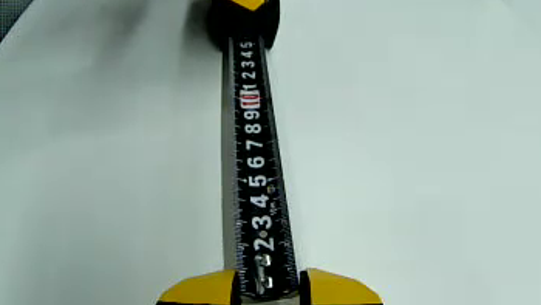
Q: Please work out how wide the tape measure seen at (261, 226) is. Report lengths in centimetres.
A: about 2.1 cm
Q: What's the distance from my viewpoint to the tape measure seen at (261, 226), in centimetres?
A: about 12.3 cm
